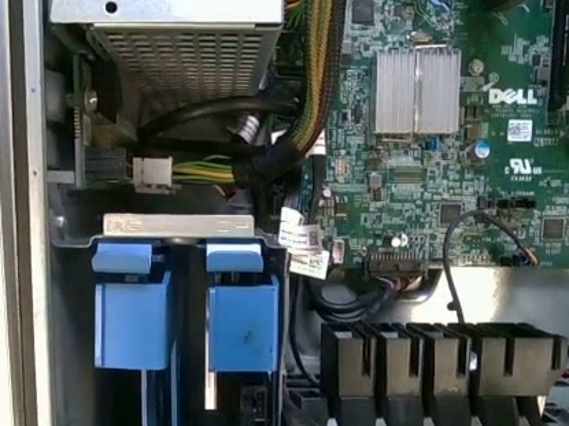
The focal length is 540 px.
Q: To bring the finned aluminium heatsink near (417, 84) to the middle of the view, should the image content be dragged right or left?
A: left
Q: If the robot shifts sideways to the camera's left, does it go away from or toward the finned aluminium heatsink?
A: away from
